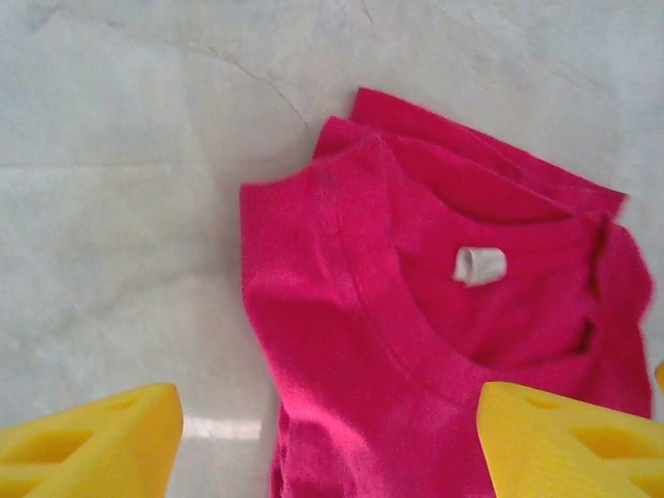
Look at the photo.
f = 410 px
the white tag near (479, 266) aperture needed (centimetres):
1.8
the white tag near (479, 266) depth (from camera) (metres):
0.190
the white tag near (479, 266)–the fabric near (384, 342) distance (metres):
0.061
